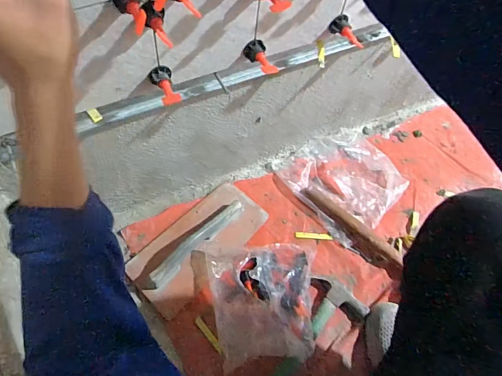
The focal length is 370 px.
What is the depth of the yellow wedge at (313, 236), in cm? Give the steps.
Edge pixels: (294, 235), (332, 237)
Physical size ~ 8.5 cm
Size in the image = sqrt((332 - 294)**2 + (237 - 235)**2) = 38 px
Depth = focal length * physical size / size in the image = 370 * 8.5 / 38 = 82.8 cm
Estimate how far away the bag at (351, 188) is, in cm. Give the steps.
Edge pixels: (305, 144), (379, 223)
Physical size ~ 25.7 cm
Size in the image = sqrt((379 - 305)**2 + (223 - 144)**2) = 108 px
Depth = focal length * physical size / size in the image = 370 * 25.7 / 108 = 88.0 cm
